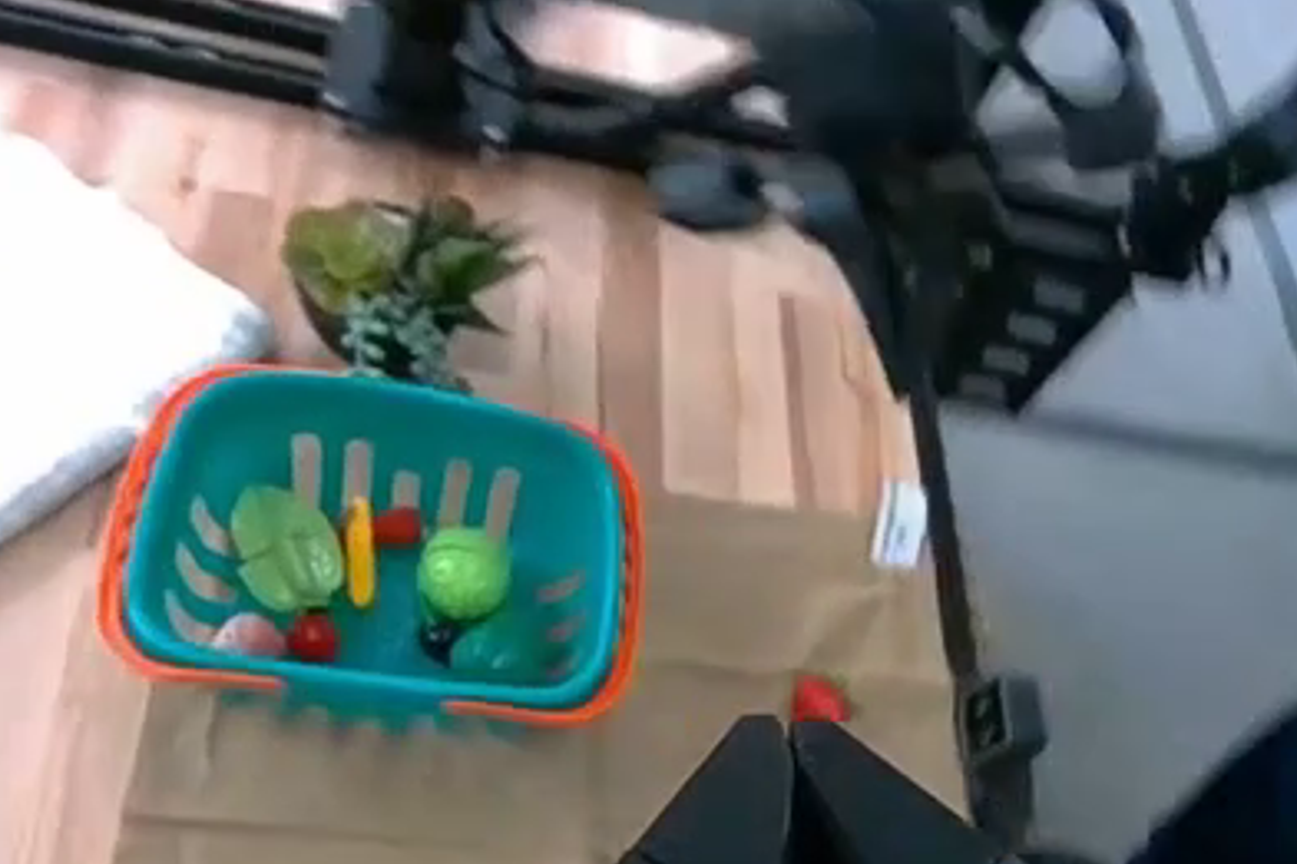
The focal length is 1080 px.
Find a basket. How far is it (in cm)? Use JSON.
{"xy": [335, 438], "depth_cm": 55.3}
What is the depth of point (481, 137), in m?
0.73
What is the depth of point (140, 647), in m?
0.45
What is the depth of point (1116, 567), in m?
1.92
